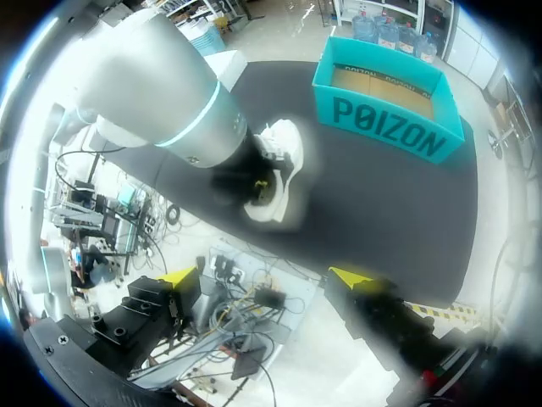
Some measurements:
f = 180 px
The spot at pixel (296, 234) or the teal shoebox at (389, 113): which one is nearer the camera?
The teal shoebox at (389, 113).
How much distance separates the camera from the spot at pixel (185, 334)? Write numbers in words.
Ninety-five centimetres.
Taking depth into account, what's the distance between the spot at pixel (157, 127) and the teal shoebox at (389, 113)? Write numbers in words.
Forty-three centimetres.
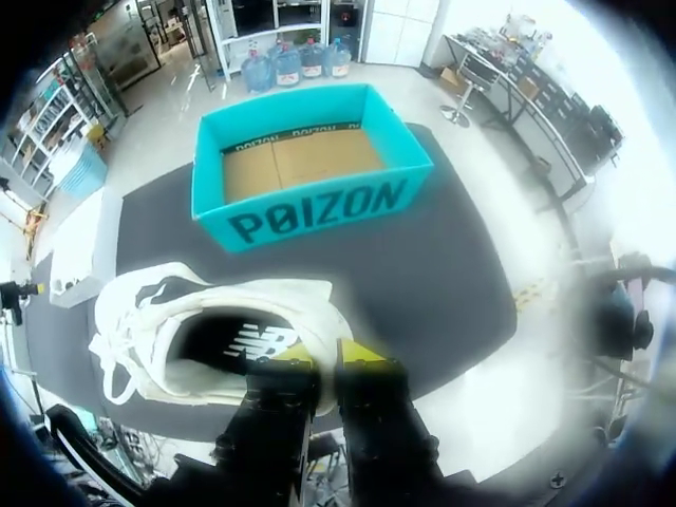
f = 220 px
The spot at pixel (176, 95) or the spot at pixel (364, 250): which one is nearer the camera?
The spot at pixel (364, 250).
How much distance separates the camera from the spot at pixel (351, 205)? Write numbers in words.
Forty centimetres.
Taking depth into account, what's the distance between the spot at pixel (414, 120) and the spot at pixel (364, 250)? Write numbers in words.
One hundred ninety-two centimetres.
